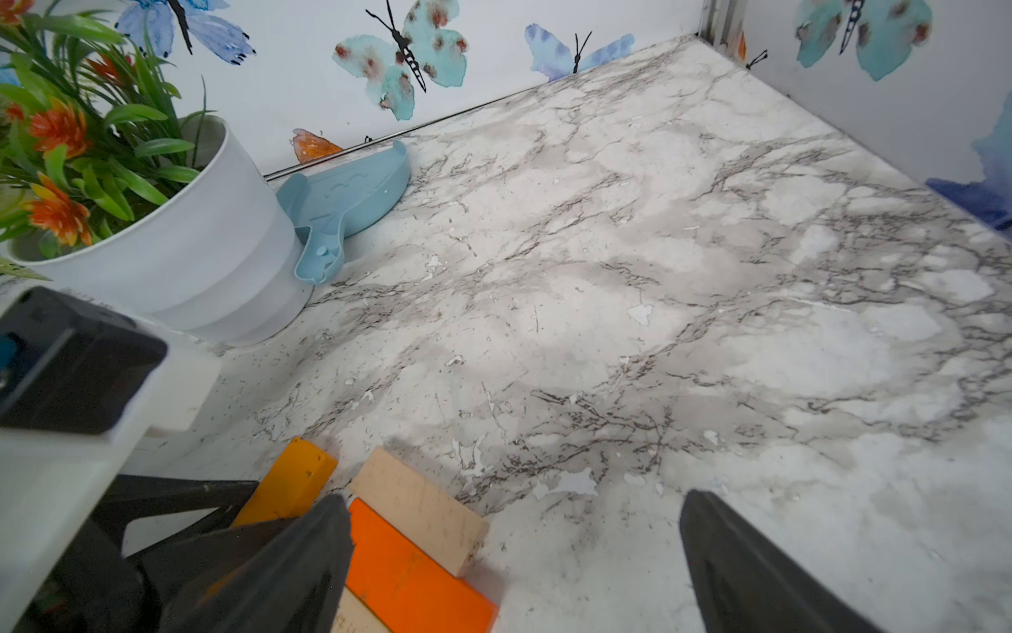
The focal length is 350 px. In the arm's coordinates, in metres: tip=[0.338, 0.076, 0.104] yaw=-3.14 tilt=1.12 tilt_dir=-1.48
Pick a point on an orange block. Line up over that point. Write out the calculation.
Orange block: pixel (412, 594)
Where the gripper would land: (547, 555)
Gap right in the image: about -0.062 m
Gap up in the image: about -0.015 m
Image right, in the arm's axes = (cos(yaw), sin(yaw)) = (cos(-3.14), sin(-3.14)) = (-1.000, -0.002)
Image up, in the arm's axes = (-sin(yaw), cos(yaw)) = (0.002, -1.000)
Move = gap right * image right + gap up * image up = -0.062 * (-1.000, -0.002) + (-0.015) * (0.002, -1.000) = (0.062, 0.015) m
New position = tip + move = (0.338, 0.076) + (0.062, 0.015) = (0.400, 0.091) m
Length of the move = sqrt(0.062^2 + 0.015^2) = 0.064 m
Already lined up (within 0.02 m)? 0.064 >= 0.02, so no
